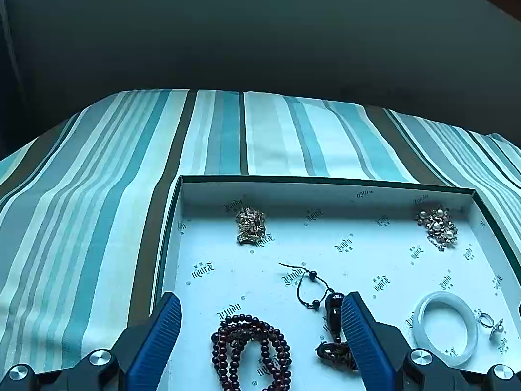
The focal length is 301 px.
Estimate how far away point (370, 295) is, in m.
0.233
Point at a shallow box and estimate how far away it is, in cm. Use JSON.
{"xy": [359, 186], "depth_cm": 28.0}
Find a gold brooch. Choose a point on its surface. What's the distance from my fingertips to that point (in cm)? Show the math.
Where the fingertips would meet: pixel (261, 302), depth ≈ 13.1 cm
Gold brooch: pixel (249, 226), depth ≈ 25.9 cm
Ahead = object depth - fingertip depth = 25.9 - 13.1 = 12.8 cm
Right of the fingertips ≈ -1.0 cm
Down from the fingertips ≈ -3.4 cm
Straight-line distance = √(ahead² + right² + down²) = √(12.8² + (-1.0)² + (-3.4)²) = 13.3 cm
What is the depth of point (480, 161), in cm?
45.0
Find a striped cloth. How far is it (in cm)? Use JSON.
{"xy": [66, 226], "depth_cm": 25.1}
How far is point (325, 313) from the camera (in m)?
0.220
